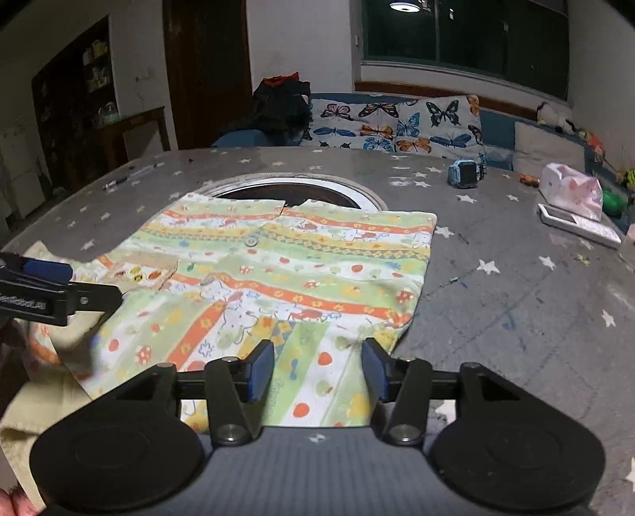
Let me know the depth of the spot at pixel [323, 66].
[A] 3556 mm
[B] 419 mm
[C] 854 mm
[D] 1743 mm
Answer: [D]
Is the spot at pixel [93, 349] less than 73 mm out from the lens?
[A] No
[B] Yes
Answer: [A]
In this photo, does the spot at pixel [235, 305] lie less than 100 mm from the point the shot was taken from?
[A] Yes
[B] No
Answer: [B]
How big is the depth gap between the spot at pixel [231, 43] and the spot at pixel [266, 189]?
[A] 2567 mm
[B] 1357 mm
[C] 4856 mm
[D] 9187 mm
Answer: [B]
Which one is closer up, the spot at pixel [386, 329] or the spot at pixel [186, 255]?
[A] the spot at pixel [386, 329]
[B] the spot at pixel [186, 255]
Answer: [A]
